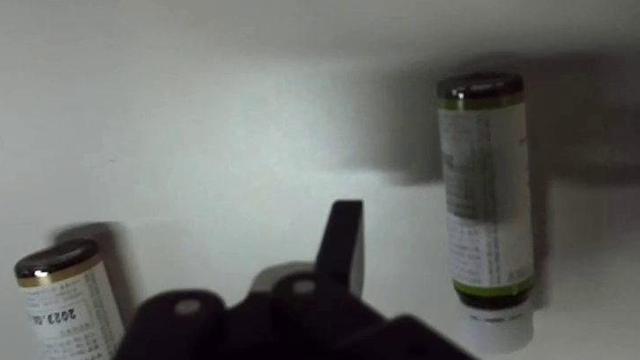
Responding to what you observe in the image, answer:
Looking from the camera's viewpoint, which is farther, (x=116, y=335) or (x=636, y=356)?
(x=116, y=335)

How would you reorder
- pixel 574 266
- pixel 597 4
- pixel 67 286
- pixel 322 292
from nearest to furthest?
pixel 322 292 → pixel 597 4 → pixel 574 266 → pixel 67 286

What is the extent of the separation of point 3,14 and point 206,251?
0.311ft

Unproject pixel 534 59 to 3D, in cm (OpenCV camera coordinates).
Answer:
(6.1, -3.5, 18.0)

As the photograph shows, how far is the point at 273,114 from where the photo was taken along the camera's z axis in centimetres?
20.3

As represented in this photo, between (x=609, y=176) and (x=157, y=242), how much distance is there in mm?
144

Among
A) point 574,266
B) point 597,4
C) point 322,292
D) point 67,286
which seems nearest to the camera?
point 322,292

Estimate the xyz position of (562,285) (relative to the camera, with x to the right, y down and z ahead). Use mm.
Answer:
(75, 33, 195)

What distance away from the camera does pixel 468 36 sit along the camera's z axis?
0.598ft

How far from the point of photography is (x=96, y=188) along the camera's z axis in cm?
22.4

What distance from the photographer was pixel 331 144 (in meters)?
0.20

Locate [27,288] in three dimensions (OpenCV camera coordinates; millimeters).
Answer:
(-87, 33, 216)

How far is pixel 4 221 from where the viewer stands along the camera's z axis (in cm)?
23.5

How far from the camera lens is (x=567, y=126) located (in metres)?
0.18

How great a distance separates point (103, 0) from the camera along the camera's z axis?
20.6cm

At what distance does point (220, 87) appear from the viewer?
8.05 inches

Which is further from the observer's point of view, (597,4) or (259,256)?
(259,256)

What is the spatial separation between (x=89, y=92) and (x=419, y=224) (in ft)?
0.36

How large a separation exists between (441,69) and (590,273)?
7.7 cm

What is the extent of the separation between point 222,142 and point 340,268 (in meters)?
0.09

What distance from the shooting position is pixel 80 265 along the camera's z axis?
0.22 meters

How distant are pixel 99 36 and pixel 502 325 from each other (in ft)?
0.49

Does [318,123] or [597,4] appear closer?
[597,4]
